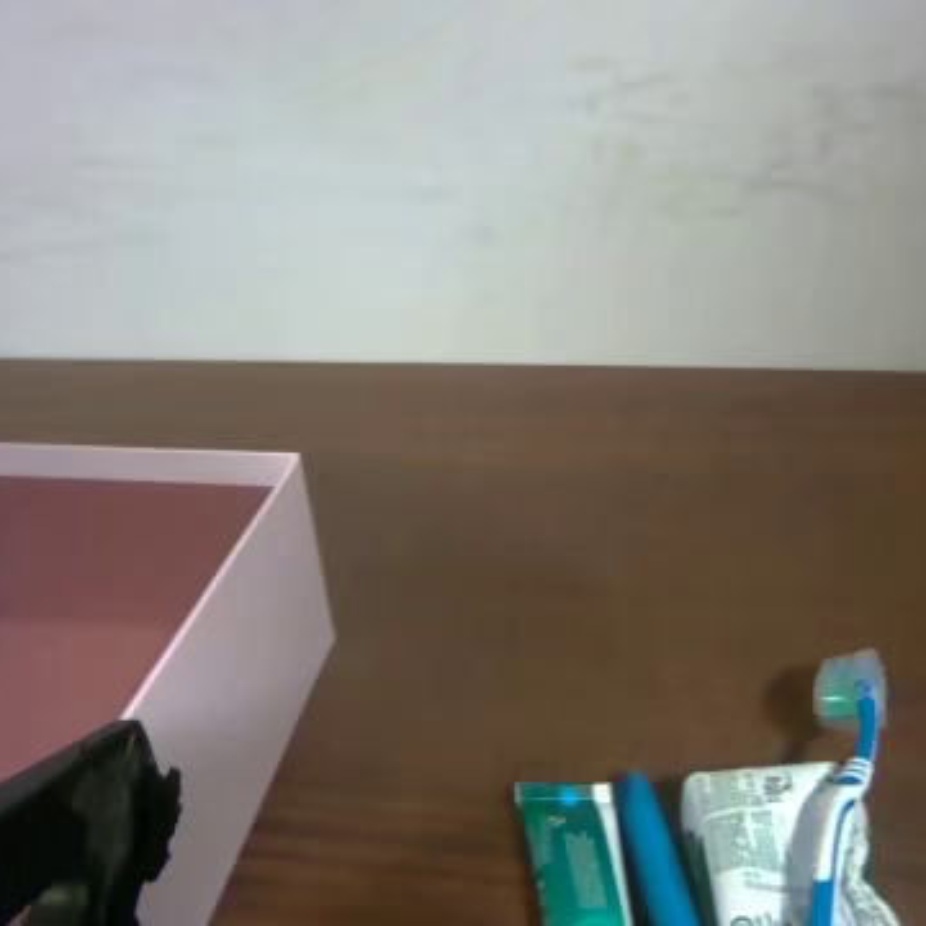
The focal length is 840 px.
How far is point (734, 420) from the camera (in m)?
0.55
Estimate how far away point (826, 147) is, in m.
0.55
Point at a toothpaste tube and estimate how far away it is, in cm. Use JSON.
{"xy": [569, 811], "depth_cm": 27.6}
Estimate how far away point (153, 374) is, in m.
0.62
